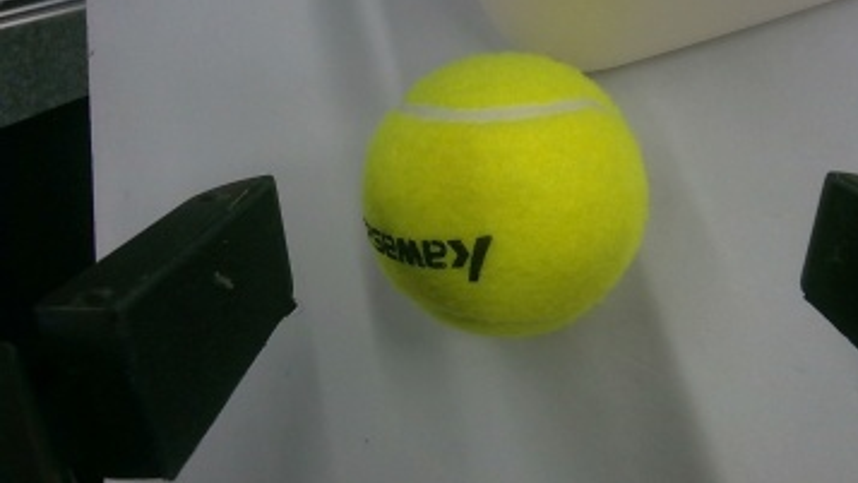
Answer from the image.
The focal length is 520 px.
Prompt: Across, is the ball at (505, 193) bigger than 100mm? True or false?
Response: False

Prompt: distance camera the ball at (505, 193)
Use millimetres.
Response: 98mm

